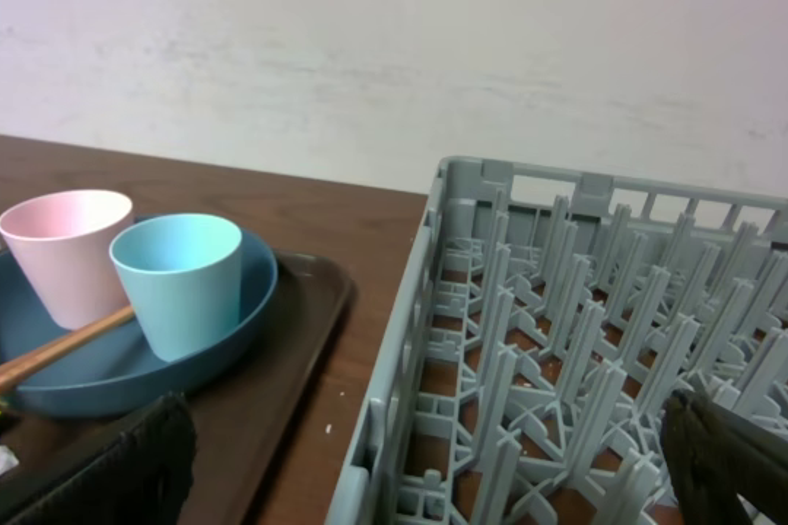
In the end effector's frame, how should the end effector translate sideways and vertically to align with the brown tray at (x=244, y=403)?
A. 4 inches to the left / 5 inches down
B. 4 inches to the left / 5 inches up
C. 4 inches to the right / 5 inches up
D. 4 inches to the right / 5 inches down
A.

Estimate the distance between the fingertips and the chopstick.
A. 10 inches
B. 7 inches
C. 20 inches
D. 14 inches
A.

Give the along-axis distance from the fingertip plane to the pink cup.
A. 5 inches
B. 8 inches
B.

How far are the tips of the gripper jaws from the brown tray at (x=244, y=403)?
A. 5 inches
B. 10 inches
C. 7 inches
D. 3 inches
B.

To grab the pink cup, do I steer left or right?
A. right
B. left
B.

